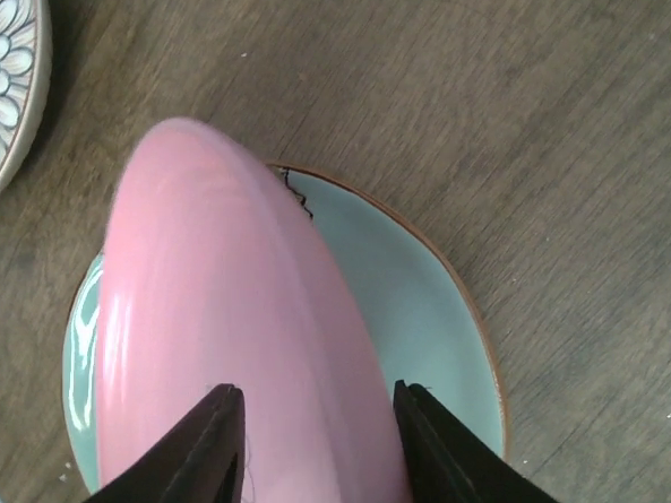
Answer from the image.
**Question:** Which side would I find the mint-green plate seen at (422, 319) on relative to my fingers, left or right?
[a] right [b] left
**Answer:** [a]

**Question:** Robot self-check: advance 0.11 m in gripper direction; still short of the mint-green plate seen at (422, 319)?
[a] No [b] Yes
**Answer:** [a]

